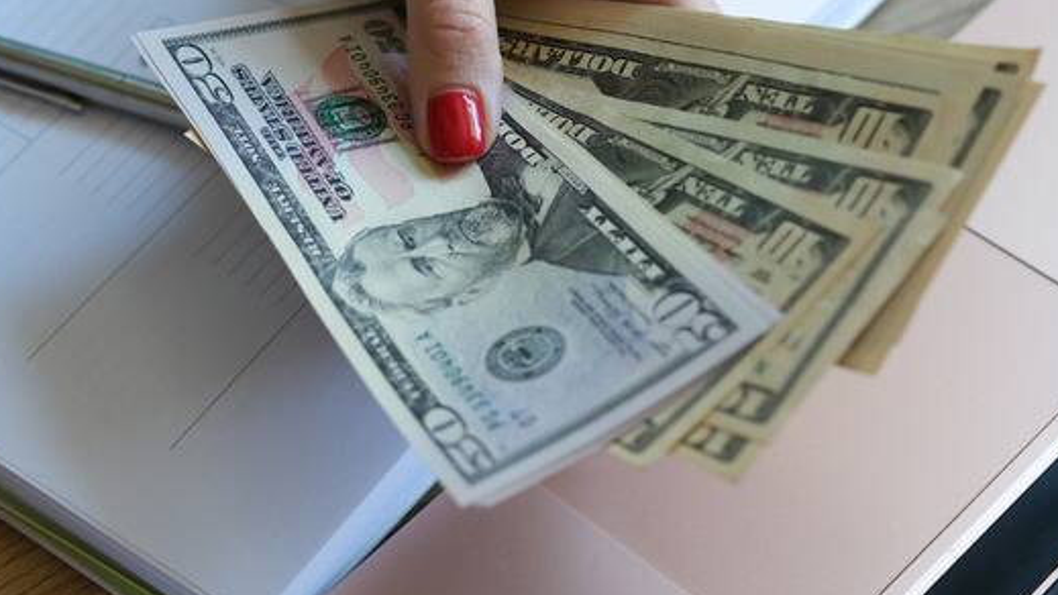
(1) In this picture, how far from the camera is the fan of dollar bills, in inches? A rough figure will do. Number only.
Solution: 25
